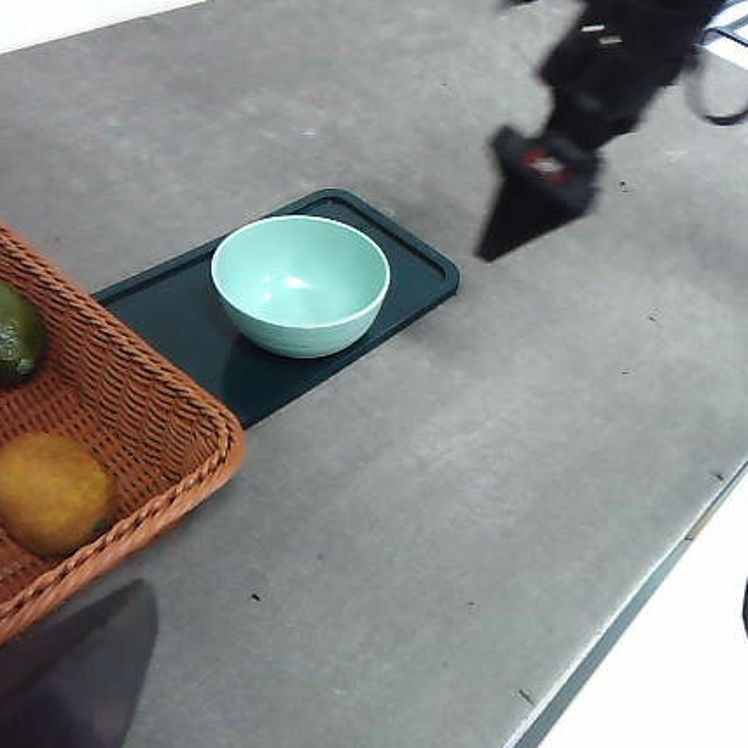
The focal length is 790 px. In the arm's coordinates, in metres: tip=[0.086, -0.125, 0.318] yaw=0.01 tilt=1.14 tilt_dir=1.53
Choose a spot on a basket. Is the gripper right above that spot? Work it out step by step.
Basket: pixel (145, 380)
Where the gripper would land: below the image
Offset right in the image ~ -0.158 m
Offset up in the image ~ 0.273 m
Image right, in the arm's axes = (cos(yaw), sin(yaw)) = (cos(0.01), sin(0.01)) = (1.000, 0.010)
Image up, in the arm's axes = (-sin(yaw), cos(yaw)) = (-0.010, 1.000)
Move = offset right * image right + offset up * image up = -0.158 * (1.000, 0.010) + 0.273 * (-0.010, 1.000) = (-0.161, 0.271) m
Target = tip + move = (0.086, -0.125) + (-0.161, 0.271) = (-0.075, 0.146) m
Length of the move = sqrt((-0.161)**2 + 0.271**2) = 0.315 m
Lined up (within 0.02 m)? 0.315 >= 0.02, so no
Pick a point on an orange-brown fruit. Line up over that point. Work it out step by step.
Orange-brown fruit: pixel (49, 490)
Where the gripper would land: below the image
Offset right in the image ~ -0.186 m
Offset up in the image ~ 0.192 m
Image right, in the arm's axes = (cos(yaw), sin(yaw)) = (cos(0.01), sin(0.01)) = (1.000, 0.010)
Image up, in the arm's axes = (-sin(yaw), cos(yaw)) = (-0.010, 1.000)
Move = offset right * image right + offset up * image up = -0.186 * (1.000, 0.010) + 0.192 * (-0.010, 1.000) = (-0.188, 0.190) m
Target = tip + move = (0.086, -0.125) + (-0.188, 0.190) = (-0.102, 0.065) m
Length of the move = sqrt((-0.188)**2 + 0.190**2) = 0.267 m
Already lined up (within 0.02 m)? 0.267 >= 0.02, so no
